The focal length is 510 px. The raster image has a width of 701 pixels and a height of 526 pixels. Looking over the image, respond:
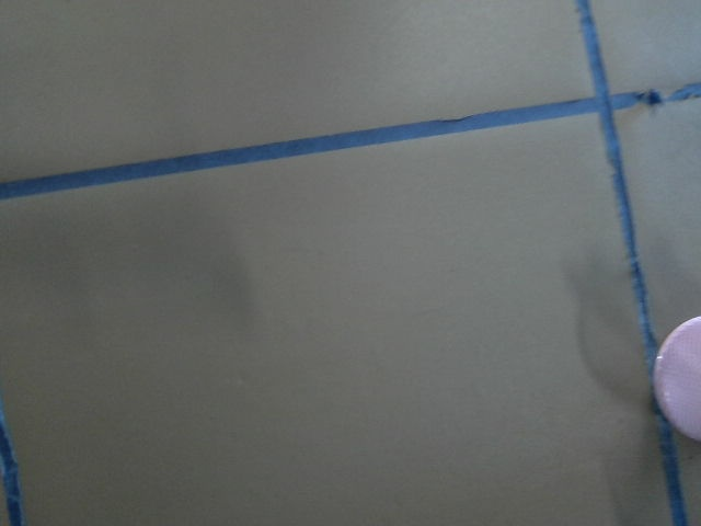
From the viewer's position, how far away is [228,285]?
0.31 m

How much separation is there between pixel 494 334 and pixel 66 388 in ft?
0.85

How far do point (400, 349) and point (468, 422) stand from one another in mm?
62

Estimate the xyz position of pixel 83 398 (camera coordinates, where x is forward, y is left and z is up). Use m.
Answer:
(0.300, 0.158, -0.078)

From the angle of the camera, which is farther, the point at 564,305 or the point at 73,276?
the point at 564,305

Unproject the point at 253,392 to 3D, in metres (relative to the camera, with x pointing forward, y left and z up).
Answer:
(0.308, 0.059, -0.077)

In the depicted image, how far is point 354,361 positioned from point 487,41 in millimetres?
221

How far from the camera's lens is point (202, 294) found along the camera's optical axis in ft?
1.01

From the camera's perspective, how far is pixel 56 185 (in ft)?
1.00

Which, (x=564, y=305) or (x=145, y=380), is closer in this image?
(x=145, y=380)

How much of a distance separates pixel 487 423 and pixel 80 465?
0.25 meters

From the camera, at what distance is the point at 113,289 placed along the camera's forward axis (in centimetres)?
30.4

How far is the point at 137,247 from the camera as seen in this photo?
1.004ft

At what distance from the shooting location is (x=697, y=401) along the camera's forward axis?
0.966 feet

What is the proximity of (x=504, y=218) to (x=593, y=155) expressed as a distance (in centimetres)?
7.3

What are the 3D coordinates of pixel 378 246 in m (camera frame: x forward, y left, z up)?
(0.317, -0.017, 0.012)

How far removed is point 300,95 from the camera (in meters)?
0.32

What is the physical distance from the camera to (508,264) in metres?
0.32

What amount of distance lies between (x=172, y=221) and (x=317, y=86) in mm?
122

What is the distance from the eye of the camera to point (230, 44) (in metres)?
0.32
